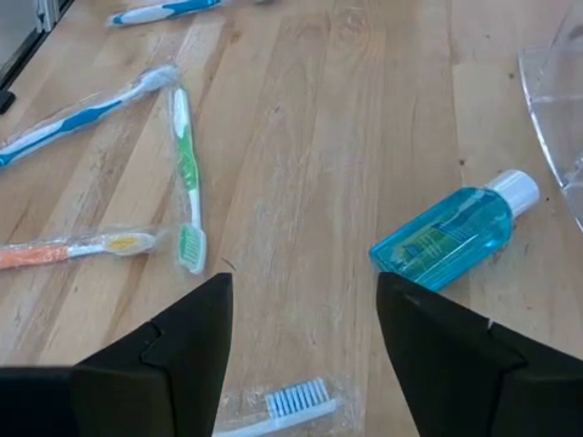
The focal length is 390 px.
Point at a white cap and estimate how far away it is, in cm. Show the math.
Position in the image: (514, 186)
Edges: (501, 174), (530, 205)
Apparent span = sqrt((530 - 501)^2 + (205 - 174)^2) = 42 px
Real span: about 2.1 cm
Distance = focal length * real span / apparent span = 390 * 2.1 / 42 = 19.5 cm
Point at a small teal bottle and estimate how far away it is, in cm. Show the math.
Position in the image: (441, 243)
Edges: (440, 202), (480, 260)
Apparent span = sqrt((480 - 440)^2 + (260 - 202)^2) = 70 px
Real span: about 3.5 cm
Distance = focal length * real span / apparent span = 390 * 3.5 / 70 = 19.5 cm
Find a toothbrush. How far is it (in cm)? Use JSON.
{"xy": [158, 77], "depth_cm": 34.6}
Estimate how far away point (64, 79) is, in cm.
38.6
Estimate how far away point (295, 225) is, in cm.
23.8
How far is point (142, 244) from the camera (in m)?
0.245
